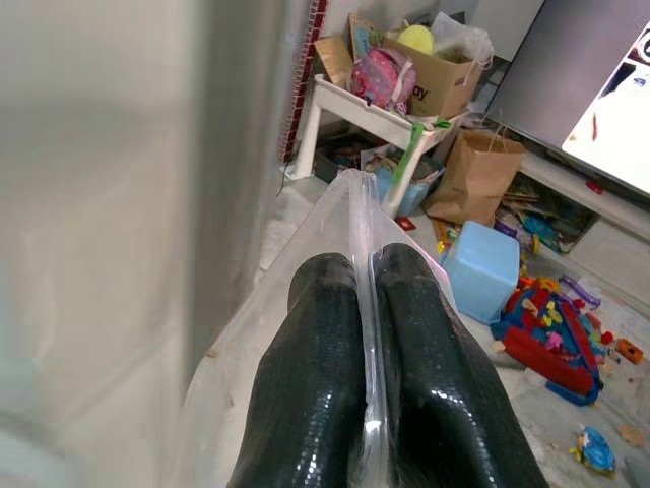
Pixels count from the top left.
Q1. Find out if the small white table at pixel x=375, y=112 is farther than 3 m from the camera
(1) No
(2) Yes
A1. 1

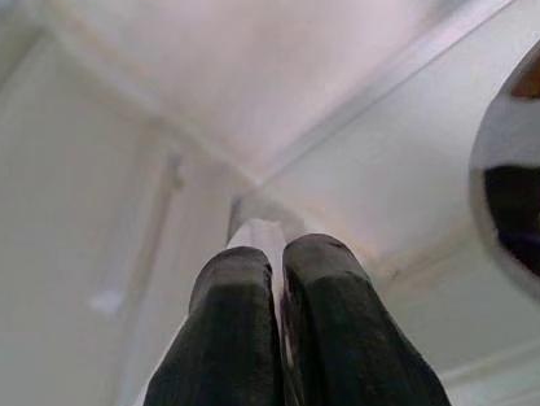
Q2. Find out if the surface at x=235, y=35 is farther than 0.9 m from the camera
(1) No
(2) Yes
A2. 1

